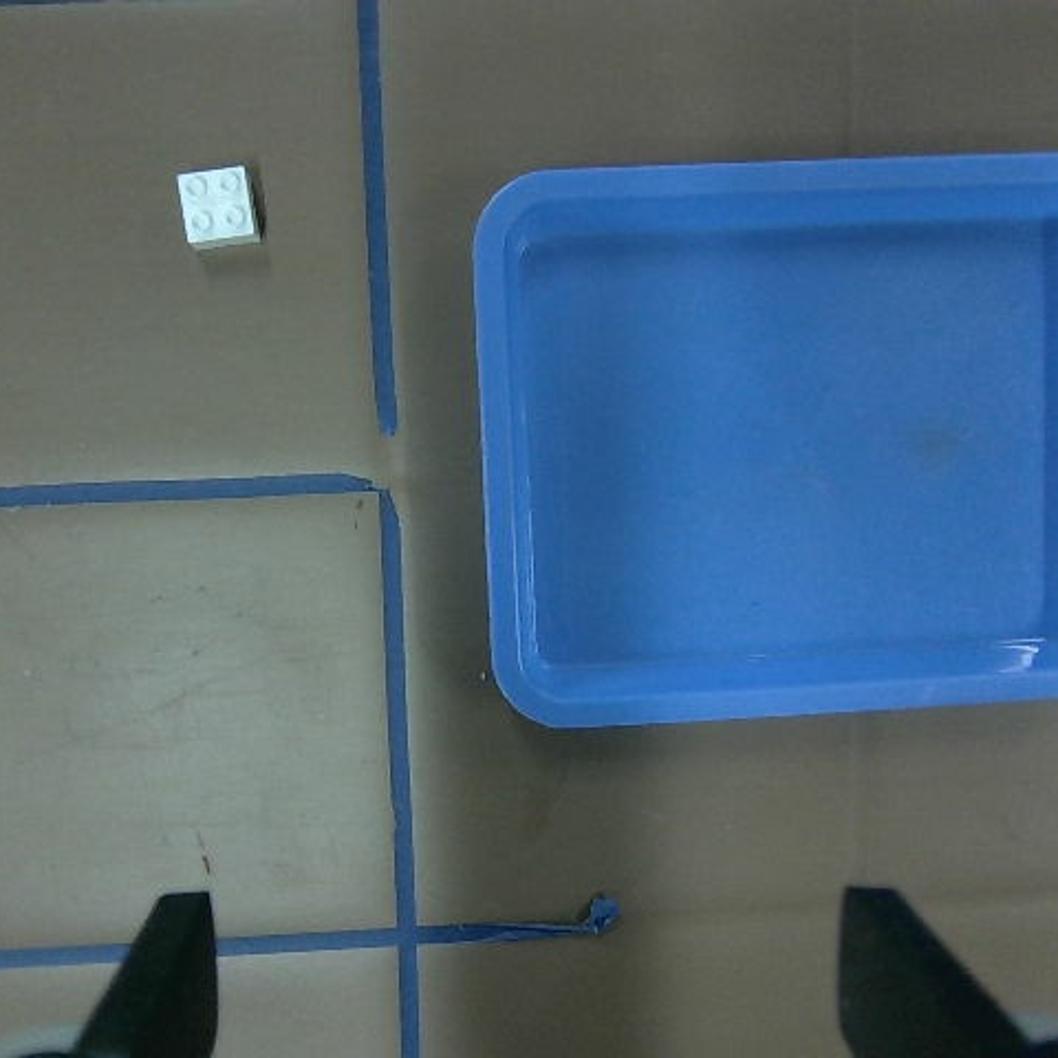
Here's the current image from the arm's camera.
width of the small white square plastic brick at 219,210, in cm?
3.3cm
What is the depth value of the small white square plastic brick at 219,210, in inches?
19.3in
